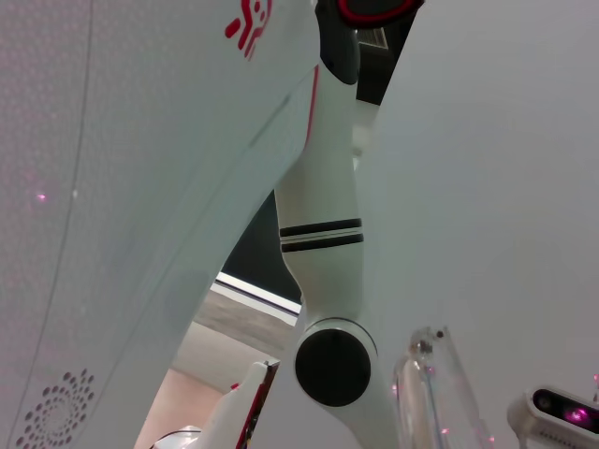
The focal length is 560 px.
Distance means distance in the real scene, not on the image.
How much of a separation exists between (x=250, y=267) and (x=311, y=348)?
3.84 metres

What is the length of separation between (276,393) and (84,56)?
66.7 cm

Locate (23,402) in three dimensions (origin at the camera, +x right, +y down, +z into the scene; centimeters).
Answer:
(-10.0, 6.2, 20.2)

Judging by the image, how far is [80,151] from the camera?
7.09 inches

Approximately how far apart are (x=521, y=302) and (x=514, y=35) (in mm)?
358

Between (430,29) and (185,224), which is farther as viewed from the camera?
(430,29)

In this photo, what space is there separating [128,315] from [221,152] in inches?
3.30

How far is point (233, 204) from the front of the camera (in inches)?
12.04

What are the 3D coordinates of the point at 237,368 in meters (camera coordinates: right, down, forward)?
(-0.419, 0.862, 3.462)

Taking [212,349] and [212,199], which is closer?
[212,199]

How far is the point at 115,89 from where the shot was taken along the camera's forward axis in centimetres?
18.2

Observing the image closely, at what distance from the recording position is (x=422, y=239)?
0.76 m

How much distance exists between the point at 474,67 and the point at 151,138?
66.3 cm

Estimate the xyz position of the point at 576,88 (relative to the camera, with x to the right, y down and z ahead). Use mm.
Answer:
(348, -179, 737)

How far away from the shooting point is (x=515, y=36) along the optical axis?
2.525 feet

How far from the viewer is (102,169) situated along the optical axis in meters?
0.19

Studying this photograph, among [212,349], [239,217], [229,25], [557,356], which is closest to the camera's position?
[229,25]

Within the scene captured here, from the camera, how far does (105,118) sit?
0.18m

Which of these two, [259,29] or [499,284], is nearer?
[259,29]

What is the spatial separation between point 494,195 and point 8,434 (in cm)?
65.6

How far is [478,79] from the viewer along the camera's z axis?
2.534 feet

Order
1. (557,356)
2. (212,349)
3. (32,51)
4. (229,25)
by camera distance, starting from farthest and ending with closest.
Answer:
1. (212,349)
2. (557,356)
3. (229,25)
4. (32,51)

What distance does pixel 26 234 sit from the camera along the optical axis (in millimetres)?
174
